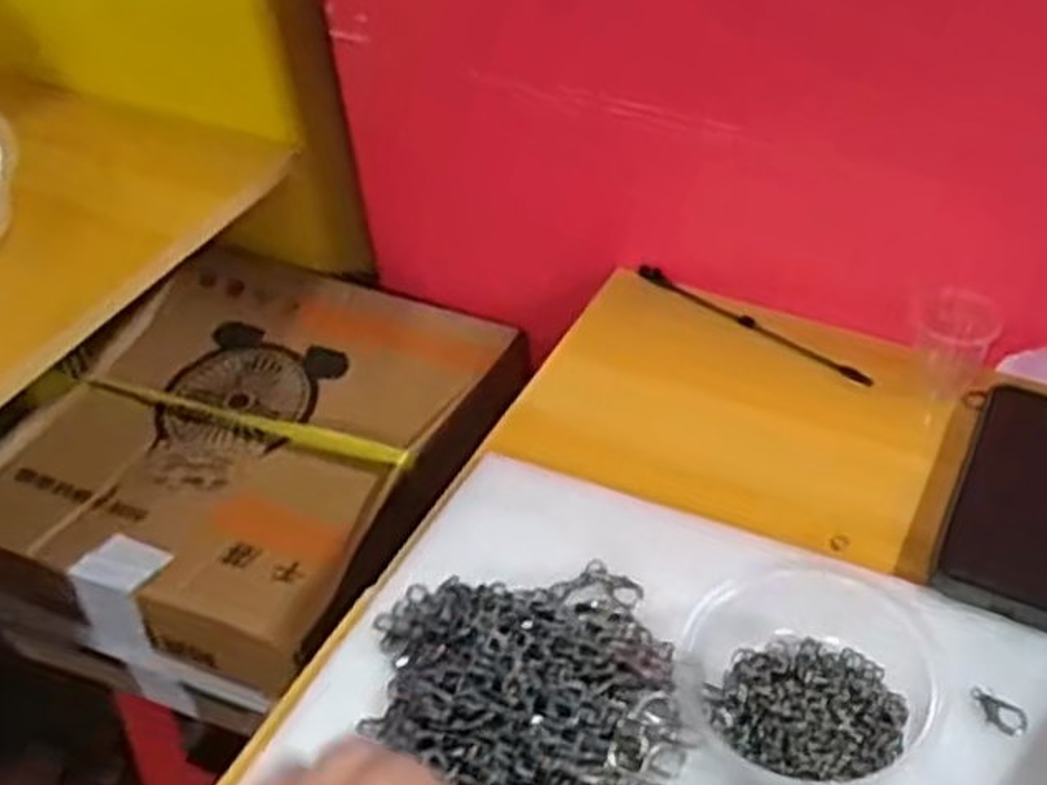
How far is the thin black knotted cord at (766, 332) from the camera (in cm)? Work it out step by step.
Edge pixels: (638, 267), (873, 385)
Real size ~ 17.5 cm
Apparent size = sqrt((873 - 638)**2 + (385 - 267)**2) = 263 px
Focal length ~ 1100 px
Distance from the camera = focal length * real size / apparent size = 1100 * 17.5 / 263 = 73.2 cm
